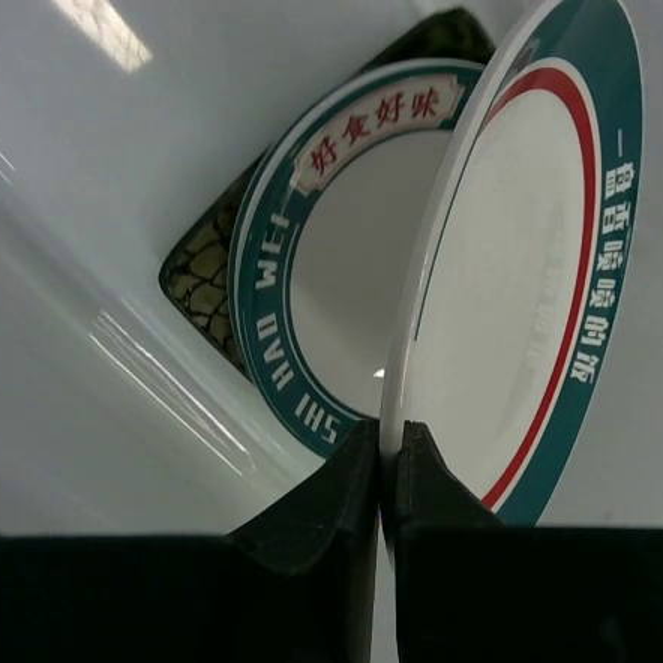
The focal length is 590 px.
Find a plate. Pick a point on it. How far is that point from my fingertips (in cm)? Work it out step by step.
Where the fingertips would meet: pixel (390, 432), depth ≈ 14.9 cm
Plate: pixel (335, 203), depth ≈ 25.5 cm
Ahead = object depth - fingertip depth = 25.5 - 14.9 = 10.6 cm
Right of the fingertips ≈ -2.8 cm
Down from the fingertips ≈ -8.8 cm
Distance = sqrt(ahead^2 + right^2 + down^2) = sqrt(10.6^2 + (-2.8)^2 + (-8.8)^2) = 14.1 cm
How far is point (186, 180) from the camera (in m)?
0.259
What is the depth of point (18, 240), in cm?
23.7
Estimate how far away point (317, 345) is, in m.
0.278
